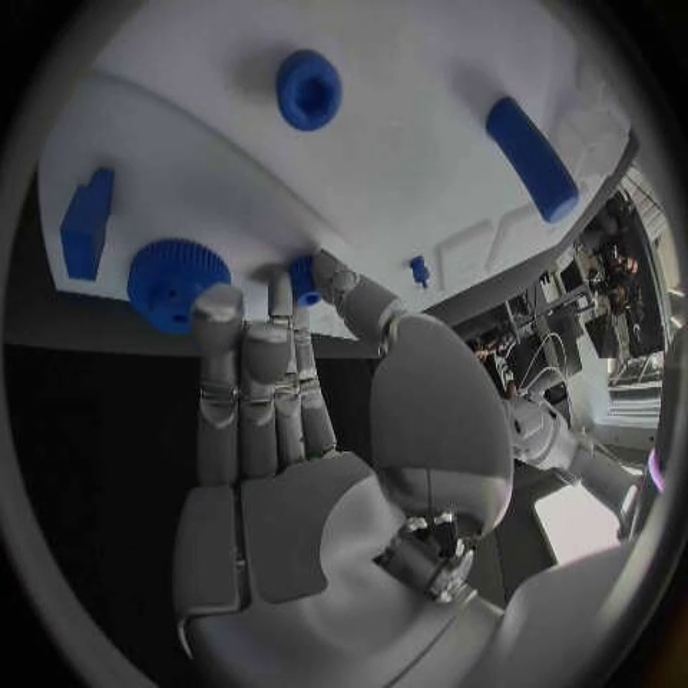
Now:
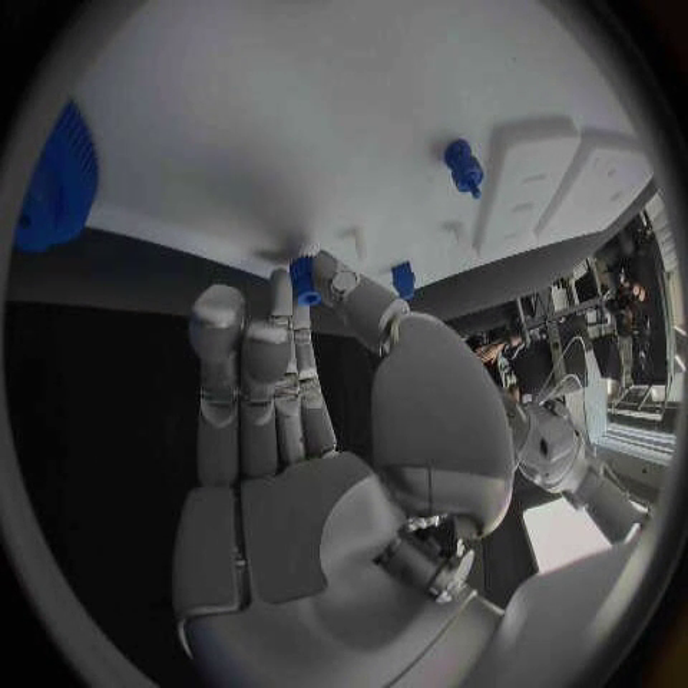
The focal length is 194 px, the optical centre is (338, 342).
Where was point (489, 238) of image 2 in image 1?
[450, 284]
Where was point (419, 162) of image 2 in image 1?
[395, 270]
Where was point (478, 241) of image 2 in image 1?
[442, 287]
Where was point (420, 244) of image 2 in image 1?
[402, 298]
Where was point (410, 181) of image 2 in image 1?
[391, 277]
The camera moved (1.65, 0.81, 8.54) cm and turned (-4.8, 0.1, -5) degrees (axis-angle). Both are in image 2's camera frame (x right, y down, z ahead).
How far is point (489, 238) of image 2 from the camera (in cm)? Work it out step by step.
In image 1: (450, 284)
Lens distortion: too large to triangulate
Estimated depth ~ 13.0 cm
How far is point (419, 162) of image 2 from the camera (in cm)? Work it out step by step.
In image 1: (395, 270)
Lens distortion: too large to triangulate
Estimated depth ~ 7.2 cm
